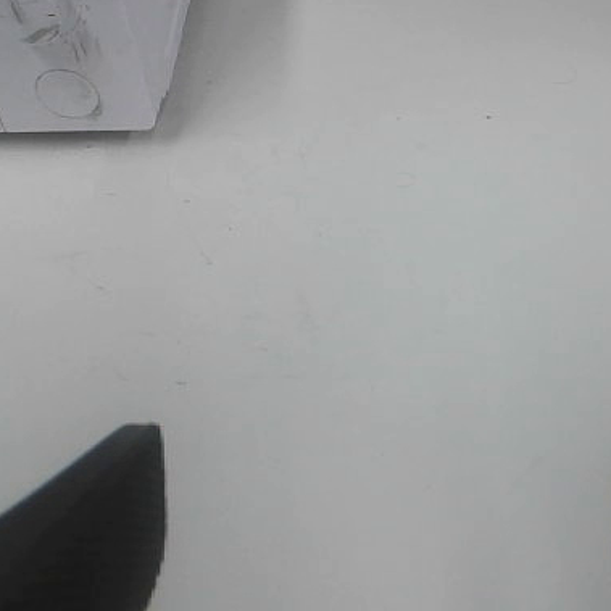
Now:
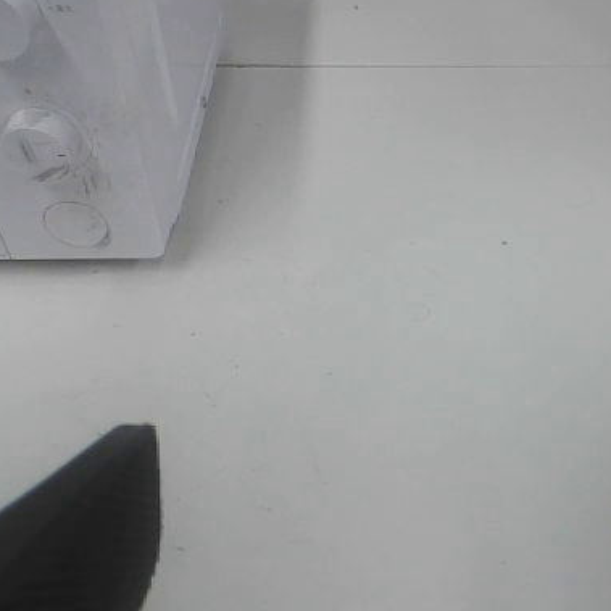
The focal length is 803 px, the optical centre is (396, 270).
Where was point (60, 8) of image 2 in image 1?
out of view
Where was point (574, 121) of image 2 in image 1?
[559, 5]
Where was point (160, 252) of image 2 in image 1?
[151, 124]
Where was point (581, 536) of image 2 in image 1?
[558, 371]
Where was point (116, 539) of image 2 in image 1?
on the gripper
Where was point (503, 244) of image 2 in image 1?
[487, 119]
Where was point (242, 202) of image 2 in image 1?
[230, 82]
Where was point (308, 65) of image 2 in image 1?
out of view
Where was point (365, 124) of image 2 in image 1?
[351, 10]
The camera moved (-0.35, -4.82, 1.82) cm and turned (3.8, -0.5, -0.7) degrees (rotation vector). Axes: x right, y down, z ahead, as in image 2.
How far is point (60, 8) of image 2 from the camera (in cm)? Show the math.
Match in image 1: out of view, so can't triangulate
Estimated depth: about 37.9 cm
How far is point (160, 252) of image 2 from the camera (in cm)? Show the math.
Match in image 1: (151, 124)
Lens distortion: small
Without the rotation = (151, 124) rotated by (-3.8, 0.5, 0.7) degrees = (162, 176)
Parallax in y = 176 - 252 = -76 px
Pixels from centre = 176 - 270 = -94 px
Depth = (focal length * move down - pixels from centre * move ahead) / parallax = (803 * (-4.82) - (-94) * 1.82) / (-76) = (-3870.46 - (-171.08)) / (-76) = -3699.38 / (-76) = 48.7 cm
